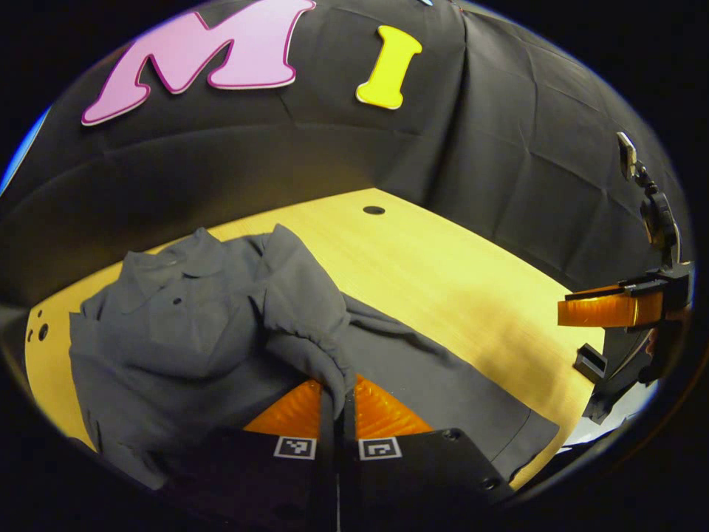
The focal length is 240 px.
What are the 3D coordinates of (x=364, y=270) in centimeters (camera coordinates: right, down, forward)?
(1.5, 0.7, 34.6)

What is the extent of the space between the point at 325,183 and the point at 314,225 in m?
0.152

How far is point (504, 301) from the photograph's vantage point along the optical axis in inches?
12.36

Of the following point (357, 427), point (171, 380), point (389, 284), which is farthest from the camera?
point (389, 284)

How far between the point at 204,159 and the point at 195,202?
0.301 feet

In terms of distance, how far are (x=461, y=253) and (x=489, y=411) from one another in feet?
1.048

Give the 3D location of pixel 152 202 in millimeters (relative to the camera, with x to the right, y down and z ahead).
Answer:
(-339, -128, 277)

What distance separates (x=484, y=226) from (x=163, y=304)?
0.914 m

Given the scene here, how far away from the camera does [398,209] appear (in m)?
0.541

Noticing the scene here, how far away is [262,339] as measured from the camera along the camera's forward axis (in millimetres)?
210

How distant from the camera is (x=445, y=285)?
0.332 m

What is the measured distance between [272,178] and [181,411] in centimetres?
44.8

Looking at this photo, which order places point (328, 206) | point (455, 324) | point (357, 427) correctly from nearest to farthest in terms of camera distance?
1. point (357, 427)
2. point (455, 324)
3. point (328, 206)

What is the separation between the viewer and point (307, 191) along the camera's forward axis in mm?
501

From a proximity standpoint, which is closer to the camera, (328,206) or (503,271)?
(503,271)

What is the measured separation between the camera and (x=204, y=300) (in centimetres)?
24.7

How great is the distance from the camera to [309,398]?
0.108 meters

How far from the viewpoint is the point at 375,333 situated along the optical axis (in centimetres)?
24.3

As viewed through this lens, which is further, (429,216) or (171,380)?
(429,216)

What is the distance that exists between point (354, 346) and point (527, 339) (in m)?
0.249

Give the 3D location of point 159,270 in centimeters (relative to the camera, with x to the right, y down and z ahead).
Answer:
(-30.1, 0.5, 27.5)

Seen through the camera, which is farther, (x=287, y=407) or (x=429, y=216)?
(x=429, y=216)

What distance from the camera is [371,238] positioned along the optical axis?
1.376ft
